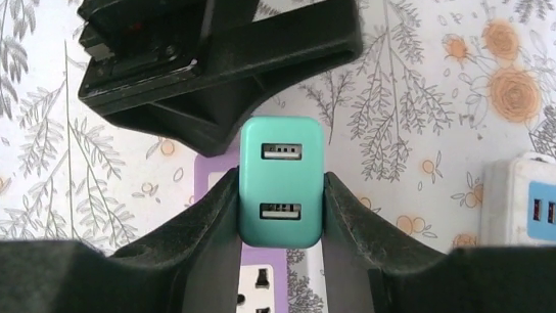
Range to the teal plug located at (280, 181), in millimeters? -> 120
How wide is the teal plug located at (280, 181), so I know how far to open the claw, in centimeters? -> 2.5
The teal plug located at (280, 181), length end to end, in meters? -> 0.039
